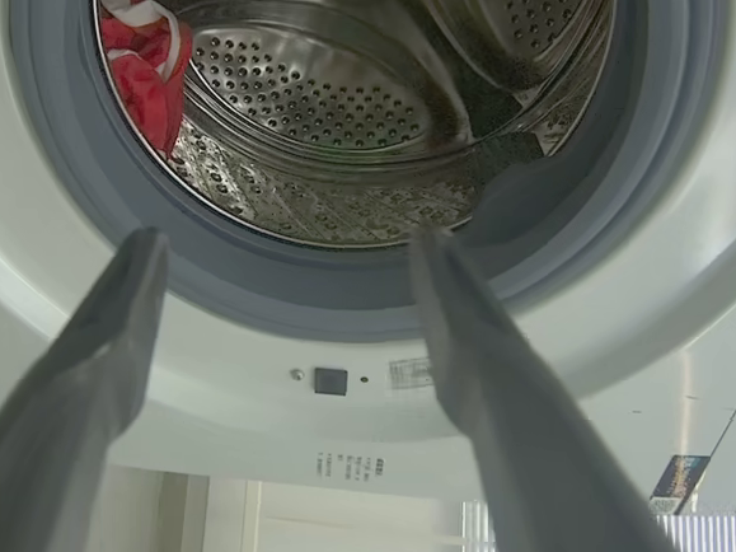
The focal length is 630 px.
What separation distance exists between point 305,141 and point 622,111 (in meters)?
0.487

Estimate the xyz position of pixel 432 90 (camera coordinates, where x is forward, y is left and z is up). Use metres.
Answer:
(0.712, -0.072, 0.210)

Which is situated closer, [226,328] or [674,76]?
[674,76]

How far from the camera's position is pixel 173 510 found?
180.2cm

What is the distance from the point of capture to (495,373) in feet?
0.276

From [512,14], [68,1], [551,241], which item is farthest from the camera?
[512,14]

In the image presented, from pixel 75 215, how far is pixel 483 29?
47.2 cm

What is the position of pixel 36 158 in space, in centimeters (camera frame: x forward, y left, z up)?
(34.1, 19.2, 6.7)

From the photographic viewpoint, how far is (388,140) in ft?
2.478

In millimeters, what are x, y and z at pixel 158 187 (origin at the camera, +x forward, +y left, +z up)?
(406, 141, 58)

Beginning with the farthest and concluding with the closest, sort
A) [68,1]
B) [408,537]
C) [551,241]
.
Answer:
1. [408,537]
2. [551,241]
3. [68,1]

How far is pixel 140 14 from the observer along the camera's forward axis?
0.442m

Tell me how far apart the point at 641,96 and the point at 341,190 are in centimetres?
46.3

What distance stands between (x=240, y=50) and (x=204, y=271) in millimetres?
377

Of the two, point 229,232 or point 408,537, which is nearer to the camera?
point 229,232

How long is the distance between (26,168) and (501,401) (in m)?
0.349

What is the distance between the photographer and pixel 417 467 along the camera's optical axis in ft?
1.504

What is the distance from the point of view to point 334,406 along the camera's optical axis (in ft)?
1.475

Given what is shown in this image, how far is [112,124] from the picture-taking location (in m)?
0.381

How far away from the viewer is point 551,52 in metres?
0.660

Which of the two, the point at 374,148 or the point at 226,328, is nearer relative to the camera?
the point at 226,328

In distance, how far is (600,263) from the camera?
14.65 inches

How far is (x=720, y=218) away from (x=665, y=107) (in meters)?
0.074
